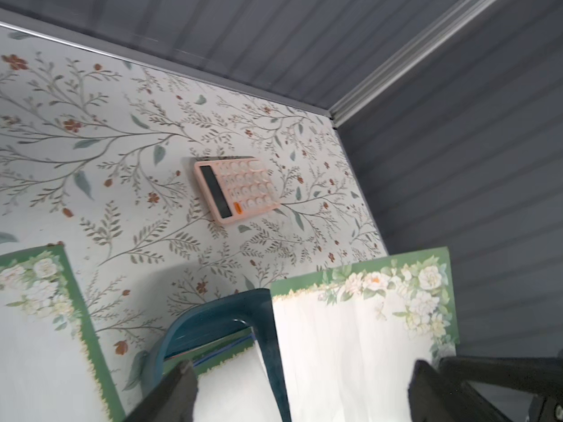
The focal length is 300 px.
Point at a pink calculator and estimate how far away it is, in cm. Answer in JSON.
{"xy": [236, 185], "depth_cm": 43.9}
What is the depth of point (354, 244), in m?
0.628
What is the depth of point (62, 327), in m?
0.251
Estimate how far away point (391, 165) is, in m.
0.781
